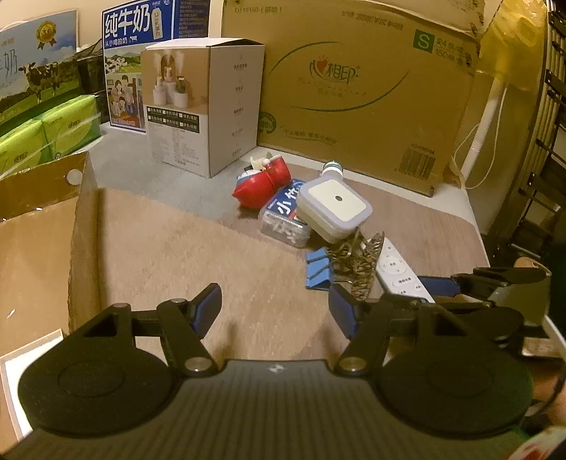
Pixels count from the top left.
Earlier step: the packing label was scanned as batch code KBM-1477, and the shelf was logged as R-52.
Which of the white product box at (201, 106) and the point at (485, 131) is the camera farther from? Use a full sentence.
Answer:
Of the white product box at (201, 106) and the point at (485, 131), the one with the larger depth is the point at (485, 131).
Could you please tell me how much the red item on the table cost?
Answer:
I'm sorry, but the photo can't tell me what the red item cost.
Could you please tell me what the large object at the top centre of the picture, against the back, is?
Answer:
A large brown cardboard carton
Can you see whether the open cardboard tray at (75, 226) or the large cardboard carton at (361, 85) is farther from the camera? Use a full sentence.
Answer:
Out of the open cardboard tray at (75, 226) and the large cardboard carton at (361, 85), the one further from the camera is the large cardboard carton.
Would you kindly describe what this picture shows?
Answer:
A black robotic gripper faces a tabletop holding a small cluster of packaged items, with several boxes and cartons around the edges and a second mechanical device at the right.
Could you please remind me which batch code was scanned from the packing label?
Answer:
The batch code scanned from the packing label was KBM-1477.
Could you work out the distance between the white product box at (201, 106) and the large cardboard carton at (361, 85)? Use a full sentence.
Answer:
Taking depth into account, the white product box at (201, 106) and the large cardboard carton at (361, 85) are 0.220 metres apart.
